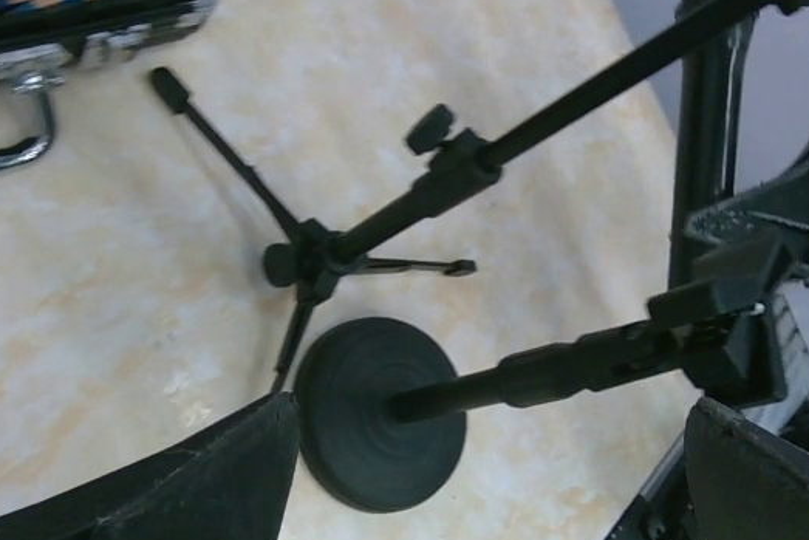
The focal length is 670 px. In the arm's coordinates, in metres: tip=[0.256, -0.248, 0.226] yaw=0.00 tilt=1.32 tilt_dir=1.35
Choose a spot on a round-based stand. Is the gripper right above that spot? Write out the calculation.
Round-based stand: pixel (379, 460)
Where the gripper would land: (179, 499)
Gap right in the picture ≈ 0.095 m
Gap up in the picture ≈ 0.027 m
Picture right, in the arm's axes = (cos(yaw), sin(yaw)) = (cos(0.00), sin(0.00)) = (1.000, 0.000)
Picture up, in the arm's axes = (-sin(yaw), cos(yaw)) = (0.000, 1.000)
Move = gap right × picture right + gap up × picture up = 0.095 × (1.000, 0.000) + 0.027 × (0.000, 1.000) = (0.095, 0.027) m
New position = tip + move = (0.256, -0.248) + (0.095, 0.027) = (0.351, -0.221) m
Distance to move = √(0.095² + 0.027²) = 0.099 m
Lined up (within 0.02 m)? 0.099 ≥ 0.02, so no
